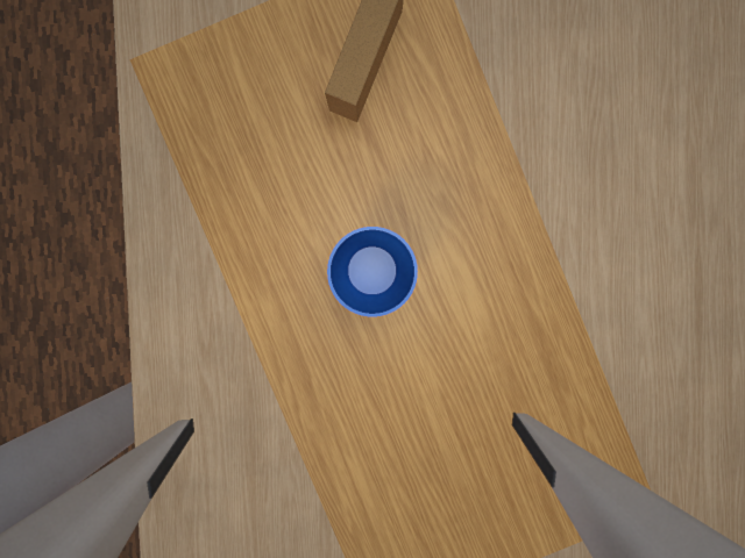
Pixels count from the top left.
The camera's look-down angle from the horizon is 88°.
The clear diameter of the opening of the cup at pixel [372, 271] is 0.063m.
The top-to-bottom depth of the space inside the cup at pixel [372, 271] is 0.060m.
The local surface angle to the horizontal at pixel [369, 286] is 1°.
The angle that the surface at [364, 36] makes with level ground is 0°.
